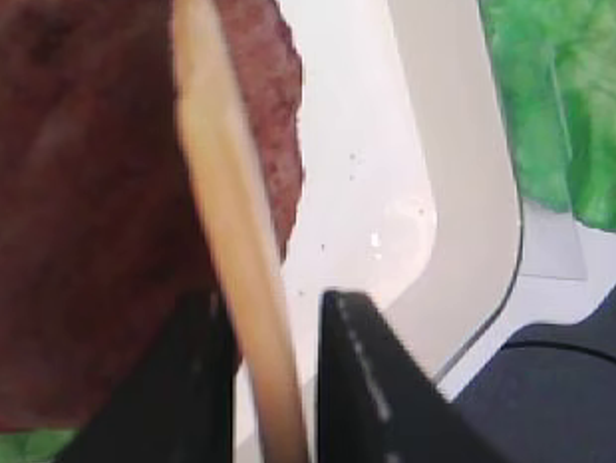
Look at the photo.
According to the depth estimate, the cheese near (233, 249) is 107 mm from the camera.
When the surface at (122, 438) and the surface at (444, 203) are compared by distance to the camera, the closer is the surface at (122, 438).
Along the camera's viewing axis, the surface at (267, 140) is 179 mm out.
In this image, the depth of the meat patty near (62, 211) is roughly 145 mm.
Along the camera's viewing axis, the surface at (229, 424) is 109 mm out.
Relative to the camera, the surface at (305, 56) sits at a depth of 250 mm.
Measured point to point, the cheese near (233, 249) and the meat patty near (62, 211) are 48 mm apart.
